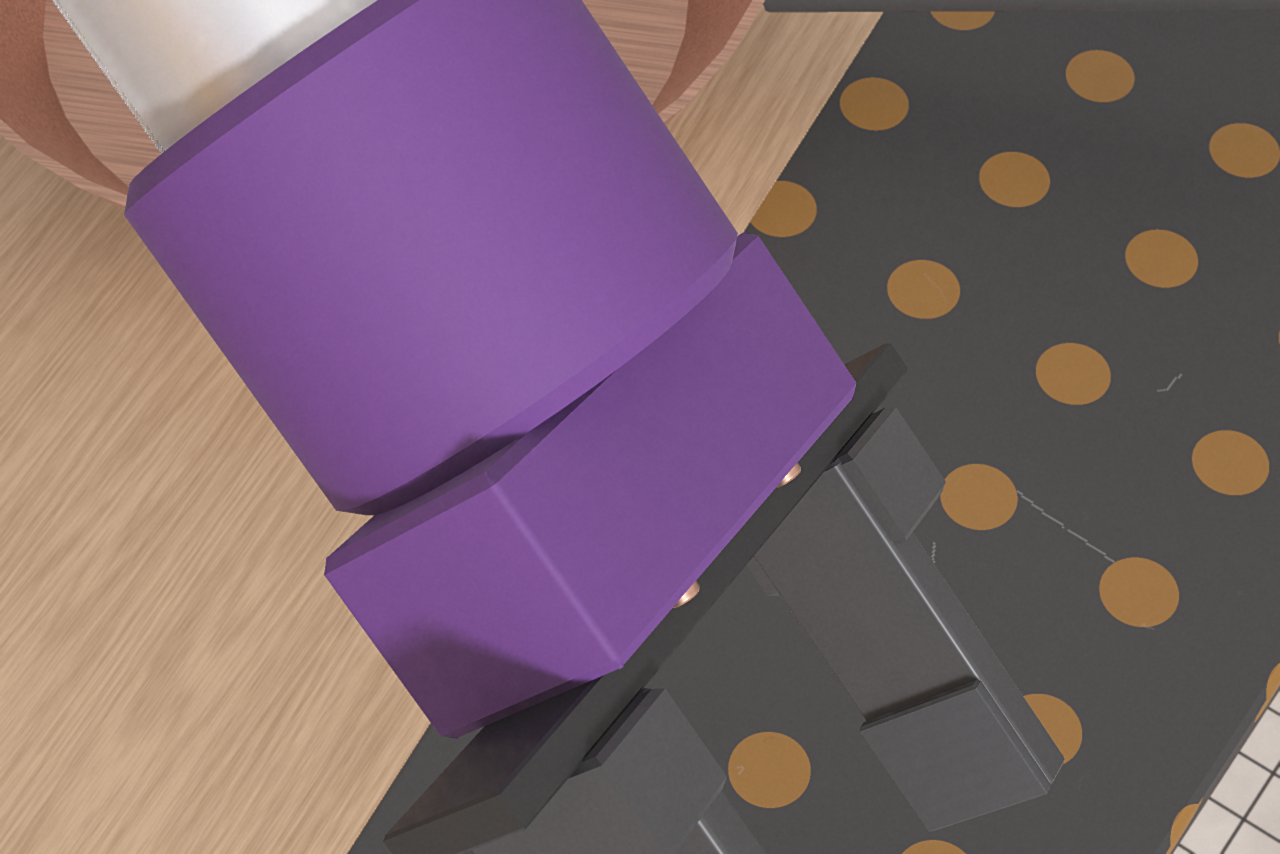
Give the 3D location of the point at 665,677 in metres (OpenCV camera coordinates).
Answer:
(0.006, 0.060, 0.553)

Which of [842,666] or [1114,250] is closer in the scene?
[842,666]

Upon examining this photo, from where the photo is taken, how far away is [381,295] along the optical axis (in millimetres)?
290

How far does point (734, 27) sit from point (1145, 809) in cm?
22.6

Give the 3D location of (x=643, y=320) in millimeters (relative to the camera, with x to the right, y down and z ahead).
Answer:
(0, -14, 296)

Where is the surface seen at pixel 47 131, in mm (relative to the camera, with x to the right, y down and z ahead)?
(-159, -79, 618)

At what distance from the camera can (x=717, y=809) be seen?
30.1 cm

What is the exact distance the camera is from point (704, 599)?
0.316m

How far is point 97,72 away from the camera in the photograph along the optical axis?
65.2 cm

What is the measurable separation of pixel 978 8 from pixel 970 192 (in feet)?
0.165

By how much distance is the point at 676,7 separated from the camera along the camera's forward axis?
66.2cm

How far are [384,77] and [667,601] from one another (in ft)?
0.250

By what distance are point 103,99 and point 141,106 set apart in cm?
35.4

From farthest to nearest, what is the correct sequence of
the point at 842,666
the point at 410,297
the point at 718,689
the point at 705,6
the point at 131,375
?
1. the point at 705,6
2. the point at 131,375
3. the point at 718,689
4. the point at 842,666
5. the point at 410,297

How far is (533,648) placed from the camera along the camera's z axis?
0.295 m

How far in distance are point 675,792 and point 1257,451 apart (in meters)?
0.332

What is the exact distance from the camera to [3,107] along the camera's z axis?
604 millimetres

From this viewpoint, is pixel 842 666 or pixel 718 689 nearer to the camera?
pixel 842 666

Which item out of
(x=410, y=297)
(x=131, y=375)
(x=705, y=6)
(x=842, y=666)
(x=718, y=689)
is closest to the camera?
(x=410, y=297)

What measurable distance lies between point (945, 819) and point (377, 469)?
120 millimetres

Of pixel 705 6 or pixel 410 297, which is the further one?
pixel 705 6

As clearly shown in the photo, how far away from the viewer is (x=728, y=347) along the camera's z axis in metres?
0.330

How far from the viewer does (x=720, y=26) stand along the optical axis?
62.5 centimetres
